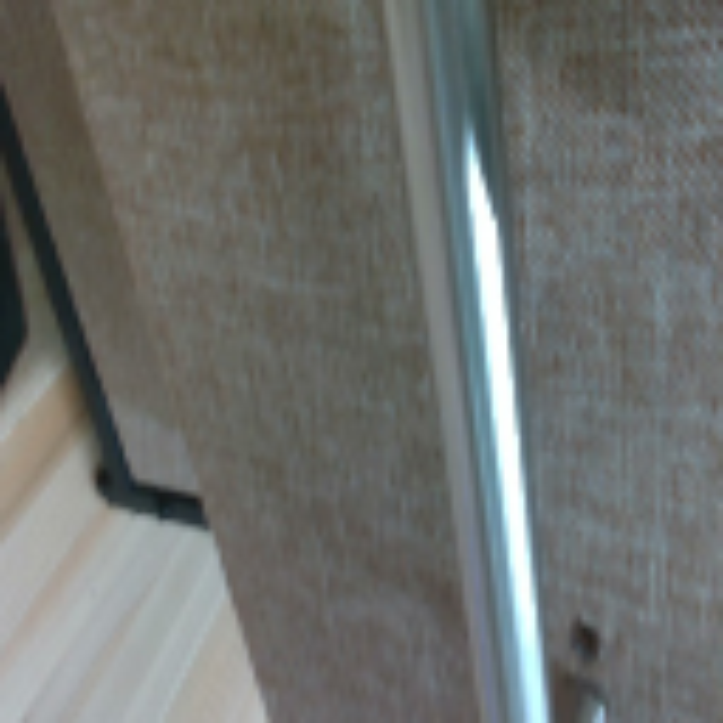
[request] Which has the lower depth value, the surface at <330, 336> or the surface at <240, 545>?
[reply] surface at <330, 336>
[request] Which has the lower depth value, the surface at <562, 386> or the surface at <375, 629>?
[reply] surface at <562, 386>
[request] Which has the lower depth value, the surface at <104, 358> or the surface at <217, 494>?
[reply] surface at <217, 494>
[request] What's the length of the vector from the surface at <217, 494> to the surface at <155, 392>, in inches? No need to be exact.
[reply] 8
